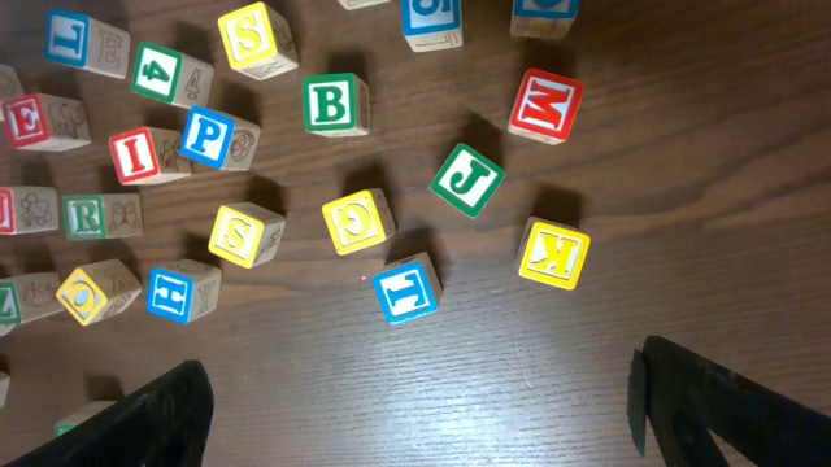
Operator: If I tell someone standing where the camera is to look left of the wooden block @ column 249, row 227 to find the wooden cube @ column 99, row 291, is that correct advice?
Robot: Yes
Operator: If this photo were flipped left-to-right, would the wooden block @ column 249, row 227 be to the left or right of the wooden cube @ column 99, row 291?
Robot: Left
